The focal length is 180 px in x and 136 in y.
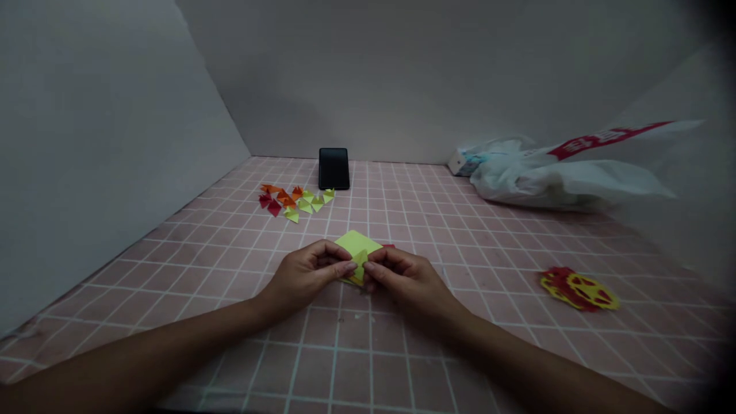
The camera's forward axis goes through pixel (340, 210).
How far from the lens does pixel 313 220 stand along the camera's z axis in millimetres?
364

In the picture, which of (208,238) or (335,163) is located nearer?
(208,238)

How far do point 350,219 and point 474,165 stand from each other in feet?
1.281

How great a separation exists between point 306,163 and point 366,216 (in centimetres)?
31.0

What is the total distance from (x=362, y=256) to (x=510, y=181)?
1.330ft

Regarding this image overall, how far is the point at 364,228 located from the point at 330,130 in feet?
1.446

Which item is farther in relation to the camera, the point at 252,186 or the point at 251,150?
the point at 251,150

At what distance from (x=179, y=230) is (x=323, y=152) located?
0.392 m

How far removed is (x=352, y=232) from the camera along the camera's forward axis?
13.02 inches

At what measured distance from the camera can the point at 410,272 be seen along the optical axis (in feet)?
0.668

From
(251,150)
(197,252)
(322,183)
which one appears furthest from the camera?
(251,150)

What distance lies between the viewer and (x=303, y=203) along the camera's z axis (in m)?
0.401

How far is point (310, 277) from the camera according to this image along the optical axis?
0.195 m

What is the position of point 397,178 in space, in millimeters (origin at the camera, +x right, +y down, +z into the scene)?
(158, -119, 496)

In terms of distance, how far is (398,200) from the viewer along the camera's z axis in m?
0.420

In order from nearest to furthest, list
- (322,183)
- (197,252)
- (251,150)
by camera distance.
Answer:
(197,252), (322,183), (251,150)

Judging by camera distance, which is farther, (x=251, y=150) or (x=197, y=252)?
(x=251, y=150)

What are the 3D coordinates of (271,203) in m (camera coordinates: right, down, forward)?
(-0.152, -0.022, 0.399)

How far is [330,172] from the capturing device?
0.453 m

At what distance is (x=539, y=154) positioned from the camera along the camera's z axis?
1.304 ft

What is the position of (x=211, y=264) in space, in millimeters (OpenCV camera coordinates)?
(-205, 113, 284)

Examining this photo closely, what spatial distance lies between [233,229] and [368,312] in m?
0.293

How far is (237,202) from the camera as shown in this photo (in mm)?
401
